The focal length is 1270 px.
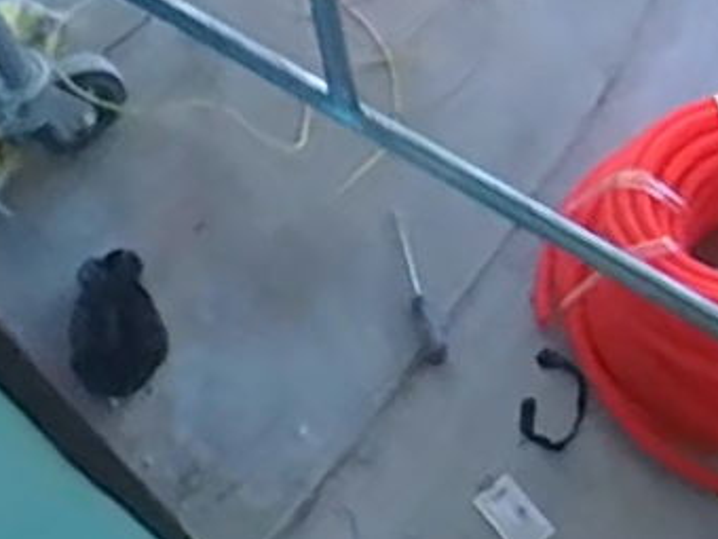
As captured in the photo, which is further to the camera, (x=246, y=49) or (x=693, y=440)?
(x=693, y=440)

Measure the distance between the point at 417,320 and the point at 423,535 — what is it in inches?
10.79

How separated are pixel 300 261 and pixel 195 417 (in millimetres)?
248

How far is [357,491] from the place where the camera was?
1.526 m

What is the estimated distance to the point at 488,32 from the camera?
173.6 cm

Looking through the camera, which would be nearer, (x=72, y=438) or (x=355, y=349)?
(x=72, y=438)

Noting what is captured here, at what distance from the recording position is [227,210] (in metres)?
1.714

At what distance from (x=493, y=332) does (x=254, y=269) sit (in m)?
0.327

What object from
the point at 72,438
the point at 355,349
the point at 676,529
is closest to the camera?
the point at 72,438

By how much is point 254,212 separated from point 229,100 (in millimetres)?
155

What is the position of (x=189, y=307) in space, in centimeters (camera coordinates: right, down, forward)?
(-22.0, 5.0, 166.2)

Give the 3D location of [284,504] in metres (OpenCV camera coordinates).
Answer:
(-0.090, 0.282, 1.528)

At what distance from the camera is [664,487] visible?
146.6 centimetres

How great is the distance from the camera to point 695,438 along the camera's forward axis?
57.13 inches

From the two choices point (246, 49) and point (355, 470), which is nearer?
point (246, 49)

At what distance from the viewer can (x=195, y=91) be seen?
5.662 ft

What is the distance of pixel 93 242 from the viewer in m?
1.719

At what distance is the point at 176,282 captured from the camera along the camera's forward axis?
1674mm

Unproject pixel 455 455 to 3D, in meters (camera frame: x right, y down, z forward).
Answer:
(0.117, 0.226, 1.535)

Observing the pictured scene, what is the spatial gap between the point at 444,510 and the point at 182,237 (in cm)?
51.3

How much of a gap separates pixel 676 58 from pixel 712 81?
0.060 m

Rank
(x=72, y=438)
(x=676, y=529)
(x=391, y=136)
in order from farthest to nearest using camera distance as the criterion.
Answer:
(x=676, y=529), (x=391, y=136), (x=72, y=438)

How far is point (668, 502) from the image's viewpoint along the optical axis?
1465 mm
